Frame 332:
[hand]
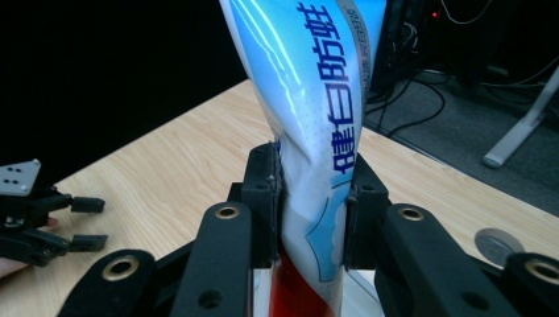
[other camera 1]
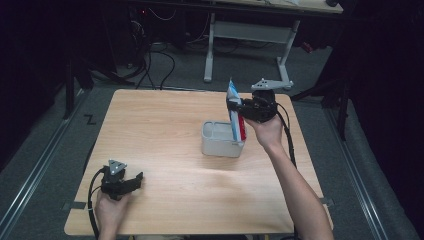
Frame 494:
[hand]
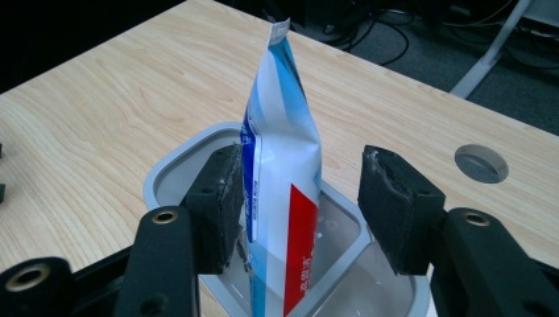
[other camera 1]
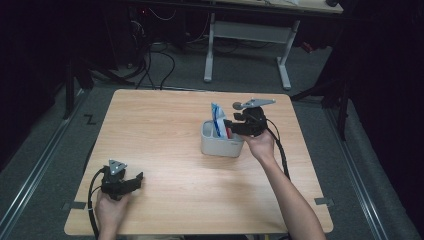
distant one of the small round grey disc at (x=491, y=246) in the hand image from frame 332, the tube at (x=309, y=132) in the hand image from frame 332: The small round grey disc.
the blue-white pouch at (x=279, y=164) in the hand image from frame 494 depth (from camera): 5 in.
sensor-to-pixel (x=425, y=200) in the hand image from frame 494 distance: 3 in.
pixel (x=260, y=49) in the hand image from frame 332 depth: 3 in.
